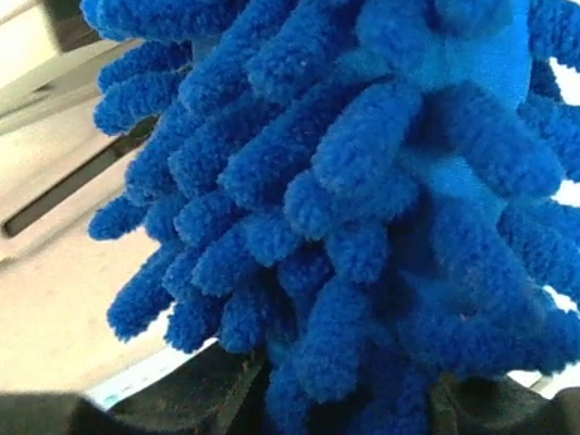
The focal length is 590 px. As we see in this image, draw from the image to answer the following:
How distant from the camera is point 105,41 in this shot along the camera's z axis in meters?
0.249

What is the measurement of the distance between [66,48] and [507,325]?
0.228m

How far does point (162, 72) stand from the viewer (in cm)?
10.7

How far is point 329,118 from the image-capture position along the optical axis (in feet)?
0.264

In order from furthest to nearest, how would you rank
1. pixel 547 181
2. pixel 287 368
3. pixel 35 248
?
pixel 35 248
pixel 287 368
pixel 547 181

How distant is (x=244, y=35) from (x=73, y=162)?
0.235m

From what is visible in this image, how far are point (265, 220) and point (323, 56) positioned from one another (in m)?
0.024

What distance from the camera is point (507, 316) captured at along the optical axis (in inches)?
2.92

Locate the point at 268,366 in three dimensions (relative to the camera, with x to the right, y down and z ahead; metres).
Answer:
(-0.003, 0.024, 0.094)

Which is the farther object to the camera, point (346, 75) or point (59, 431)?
point (346, 75)

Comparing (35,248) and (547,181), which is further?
(35,248)

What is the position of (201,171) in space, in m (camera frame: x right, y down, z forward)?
(-0.013, -0.007, 0.088)

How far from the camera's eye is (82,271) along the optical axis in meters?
0.311

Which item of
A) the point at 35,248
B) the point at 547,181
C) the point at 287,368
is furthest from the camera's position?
the point at 35,248

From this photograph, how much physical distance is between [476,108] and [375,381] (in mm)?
42

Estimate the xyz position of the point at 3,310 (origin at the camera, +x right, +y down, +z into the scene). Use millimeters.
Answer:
(-150, 49, 321)

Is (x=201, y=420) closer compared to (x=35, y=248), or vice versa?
(x=201, y=420)

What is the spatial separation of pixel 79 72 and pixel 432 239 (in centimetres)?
24.1

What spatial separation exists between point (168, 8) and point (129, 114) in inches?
0.97

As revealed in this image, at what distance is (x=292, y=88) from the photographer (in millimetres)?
79

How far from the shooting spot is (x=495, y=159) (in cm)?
7.0

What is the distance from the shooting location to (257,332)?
0.305 ft

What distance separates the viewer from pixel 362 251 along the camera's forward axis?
0.260 ft
